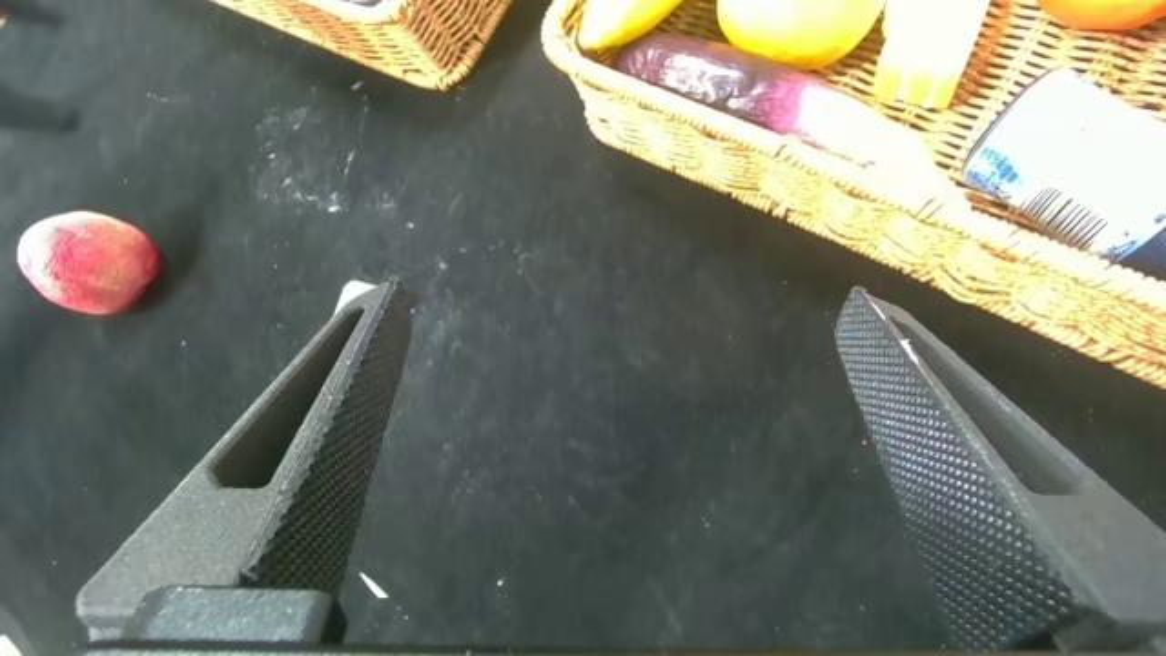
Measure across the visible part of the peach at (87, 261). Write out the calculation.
Real span ≈ 6.9 cm
Edges: (71, 311), (103, 214)
Span in the image = √((103 − 71)² + (311 − 214)²) = 102 px
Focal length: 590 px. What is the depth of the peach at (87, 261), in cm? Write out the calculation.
Depth = focal length × real span / span in the image = 590 × 6.9 / 102 = 39.9 cm
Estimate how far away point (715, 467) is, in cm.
26.8
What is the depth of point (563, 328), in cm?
31.2
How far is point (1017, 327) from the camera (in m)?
0.242
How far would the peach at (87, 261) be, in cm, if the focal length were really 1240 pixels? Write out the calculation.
Depth = focal length × real span / span in the image = 1240 × 6.9 / 102 = 83.9 cm
